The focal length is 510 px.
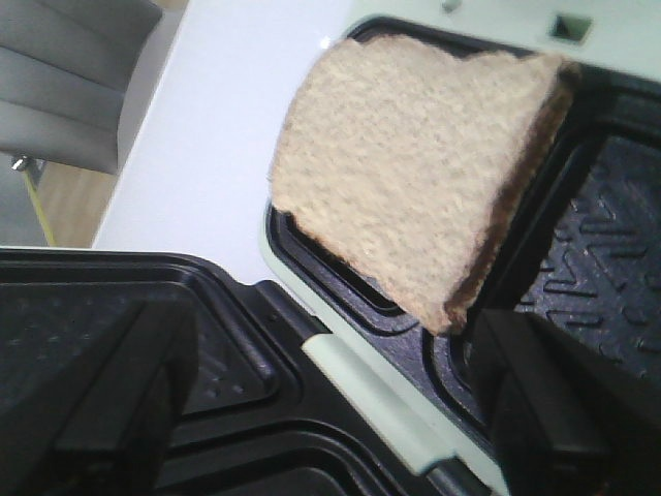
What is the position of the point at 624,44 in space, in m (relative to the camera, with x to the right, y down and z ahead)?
(0.068, -0.042, 0.118)

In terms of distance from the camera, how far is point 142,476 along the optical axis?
0.247ft

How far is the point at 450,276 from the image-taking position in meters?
0.134

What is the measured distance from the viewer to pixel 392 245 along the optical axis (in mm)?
147

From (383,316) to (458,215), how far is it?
0.183 ft

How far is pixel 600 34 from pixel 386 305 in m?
0.100

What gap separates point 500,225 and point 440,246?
1.6 cm

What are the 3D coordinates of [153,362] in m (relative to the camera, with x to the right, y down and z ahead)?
(-0.029, 0.022, 0.084)

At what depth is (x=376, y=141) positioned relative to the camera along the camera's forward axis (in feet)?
0.482

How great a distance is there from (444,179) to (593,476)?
79 mm

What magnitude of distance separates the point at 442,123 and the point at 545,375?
7.3 cm

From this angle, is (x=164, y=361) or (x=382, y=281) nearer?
(x=164, y=361)

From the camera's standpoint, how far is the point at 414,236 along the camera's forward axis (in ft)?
0.464

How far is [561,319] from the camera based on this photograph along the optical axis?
133 millimetres

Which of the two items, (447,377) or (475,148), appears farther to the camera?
(447,377)

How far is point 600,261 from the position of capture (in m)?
0.125

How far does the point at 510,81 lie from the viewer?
12.4cm

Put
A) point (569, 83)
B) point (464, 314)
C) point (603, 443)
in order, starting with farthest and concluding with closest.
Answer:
point (464, 314)
point (569, 83)
point (603, 443)

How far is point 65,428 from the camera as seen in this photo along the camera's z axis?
69mm

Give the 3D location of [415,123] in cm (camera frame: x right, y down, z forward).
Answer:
(2.3, -2.8, 13.9)

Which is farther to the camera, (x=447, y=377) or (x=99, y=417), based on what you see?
(x=447, y=377)

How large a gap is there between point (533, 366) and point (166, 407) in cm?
6.2

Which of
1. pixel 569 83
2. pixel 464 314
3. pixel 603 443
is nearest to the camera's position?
pixel 603 443
